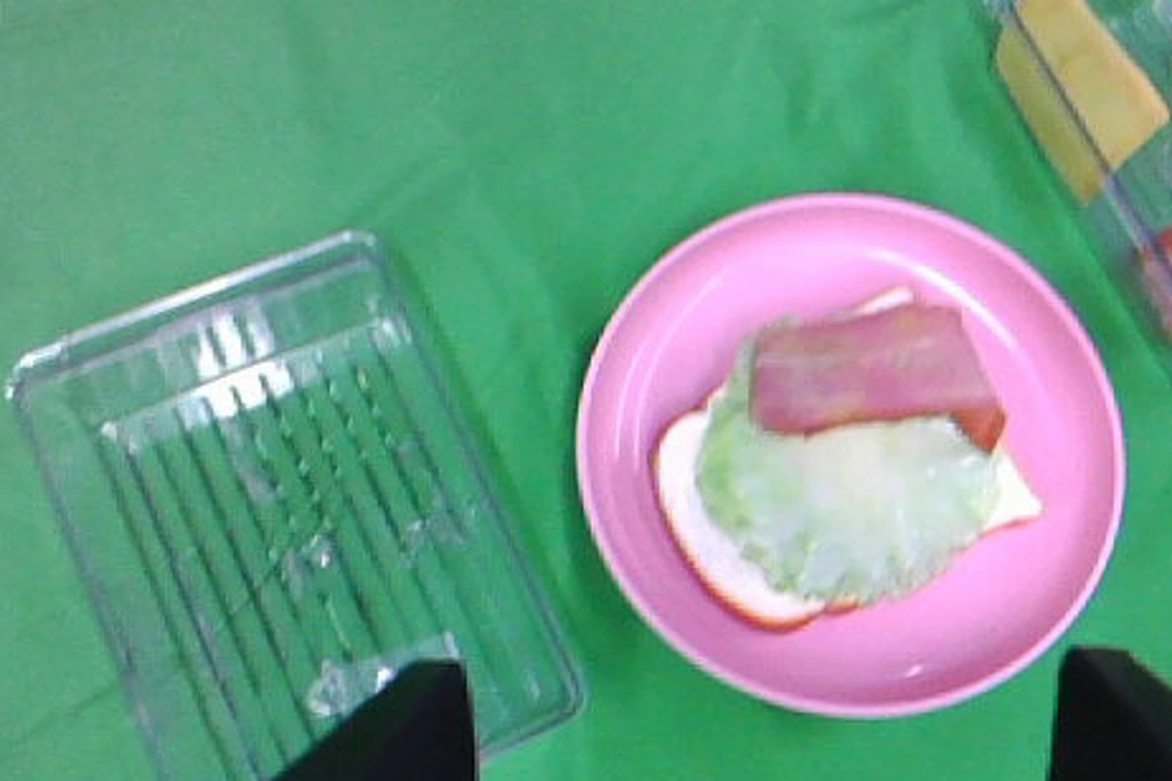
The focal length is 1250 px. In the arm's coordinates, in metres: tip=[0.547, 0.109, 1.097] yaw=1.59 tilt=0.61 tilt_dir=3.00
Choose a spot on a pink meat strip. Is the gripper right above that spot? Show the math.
Pink meat strip: pixel (901, 361)
Going straight down, the gripper lands at: (627, 725)
Offset right in the image ≈ 0.094 m
Offset up in the image ≈ 0.130 m
Image right, in the arm's axes = (cos(yaw), sin(yaw)) = (cos(1.59), sin(1.59)) = (-0.019, 1.000)
Image up, in the arm's axes = (-sin(yaw), cos(yaw)) = (-1.000, -0.019)
Move = offset right × image right + offset up × image up = 0.094 × (-0.019, 1.000) + 0.130 × (-1.000, -0.019) = (-0.132, 0.092) m
New position = tip + move = (0.547, 0.109) + (-0.132, 0.092) = (0.415, 0.201) m
Distance to move = √((-0.132)² + 0.092²) = 0.161 m
Lined up (within 0.02 m)? 0.161 ≥ 0.02, so no
